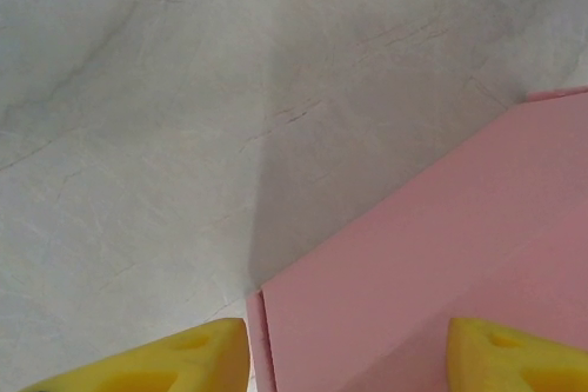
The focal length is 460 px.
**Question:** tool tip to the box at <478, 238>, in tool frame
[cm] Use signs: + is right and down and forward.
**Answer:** (3.3, -0.8, 2.6)

